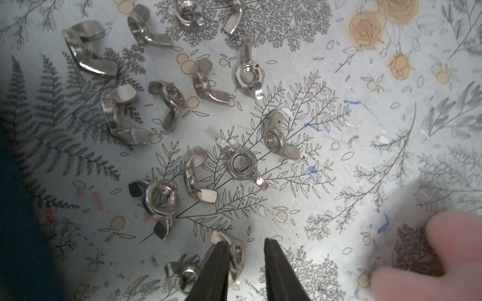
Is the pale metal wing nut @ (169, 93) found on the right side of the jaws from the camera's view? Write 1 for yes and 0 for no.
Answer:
0
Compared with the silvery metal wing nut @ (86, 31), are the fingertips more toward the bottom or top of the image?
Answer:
The fingertips are nearer the bottom of the image than the silvery metal wing nut @ (86, 31).
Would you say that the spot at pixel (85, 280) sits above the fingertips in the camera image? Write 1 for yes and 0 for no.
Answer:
0.
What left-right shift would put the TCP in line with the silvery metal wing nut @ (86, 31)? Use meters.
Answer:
Roughly 0.101m to the left.
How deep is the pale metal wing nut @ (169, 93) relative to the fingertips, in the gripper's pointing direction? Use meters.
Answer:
Approximately 0.049m.
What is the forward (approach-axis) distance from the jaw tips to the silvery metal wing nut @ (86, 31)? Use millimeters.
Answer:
Approximately 67mm.
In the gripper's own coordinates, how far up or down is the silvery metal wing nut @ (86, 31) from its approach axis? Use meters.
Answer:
Move the gripper 0.103m up.
